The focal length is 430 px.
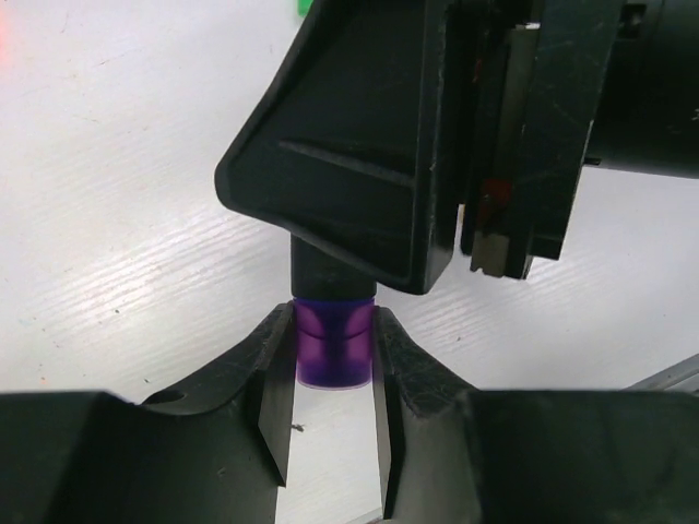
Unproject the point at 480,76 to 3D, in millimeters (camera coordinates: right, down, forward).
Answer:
(24, -37, 82)

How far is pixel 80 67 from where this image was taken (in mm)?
245

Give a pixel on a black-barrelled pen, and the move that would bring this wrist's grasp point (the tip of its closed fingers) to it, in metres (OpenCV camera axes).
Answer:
(328,280), offset (-0.002, -0.013, -0.020)

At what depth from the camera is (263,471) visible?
83mm

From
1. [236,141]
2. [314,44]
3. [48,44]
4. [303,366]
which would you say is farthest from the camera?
[48,44]

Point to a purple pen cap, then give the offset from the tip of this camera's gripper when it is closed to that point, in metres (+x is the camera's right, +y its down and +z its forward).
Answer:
(333, 347), offset (0.000, 0.009, -0.012)

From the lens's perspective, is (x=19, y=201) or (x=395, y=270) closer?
(x=395, y=270)

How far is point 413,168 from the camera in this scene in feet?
0.305

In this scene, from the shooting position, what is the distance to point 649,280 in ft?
0.912

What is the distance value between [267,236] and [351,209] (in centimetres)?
16.0

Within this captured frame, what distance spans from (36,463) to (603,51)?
0.078 m

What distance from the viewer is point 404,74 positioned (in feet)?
0.288

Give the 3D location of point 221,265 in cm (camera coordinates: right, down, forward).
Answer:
(-7.9, -0.1, 25.5)

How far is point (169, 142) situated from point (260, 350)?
0.196 meters

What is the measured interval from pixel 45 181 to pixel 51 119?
36 mm

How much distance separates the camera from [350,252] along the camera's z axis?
0.336 feet

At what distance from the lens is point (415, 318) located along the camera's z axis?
0.266 m

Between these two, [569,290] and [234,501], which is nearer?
[234,501]

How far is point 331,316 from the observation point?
5.25 inches
